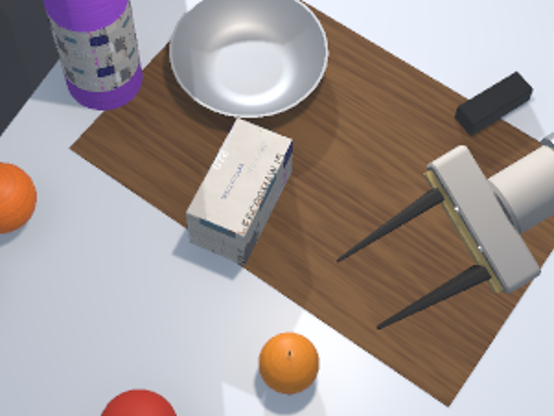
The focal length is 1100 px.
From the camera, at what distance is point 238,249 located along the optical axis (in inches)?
45.34

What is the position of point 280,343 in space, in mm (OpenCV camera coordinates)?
(4, 133, 1091)

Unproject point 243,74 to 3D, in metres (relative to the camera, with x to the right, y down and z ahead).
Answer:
(-0.039, -0.156, 1.286)

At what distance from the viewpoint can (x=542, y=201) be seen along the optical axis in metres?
0.822

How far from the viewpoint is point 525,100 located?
1.271 m

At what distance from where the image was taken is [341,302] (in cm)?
116.7

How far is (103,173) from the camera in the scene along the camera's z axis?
4.038 ft

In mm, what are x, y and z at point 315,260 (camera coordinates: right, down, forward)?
(42, 56, 1188)

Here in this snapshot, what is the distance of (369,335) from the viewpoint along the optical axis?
3.779 feet

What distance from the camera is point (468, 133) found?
1257mm

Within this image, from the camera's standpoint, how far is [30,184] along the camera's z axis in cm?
116.7

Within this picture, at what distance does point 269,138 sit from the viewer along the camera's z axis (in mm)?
1166
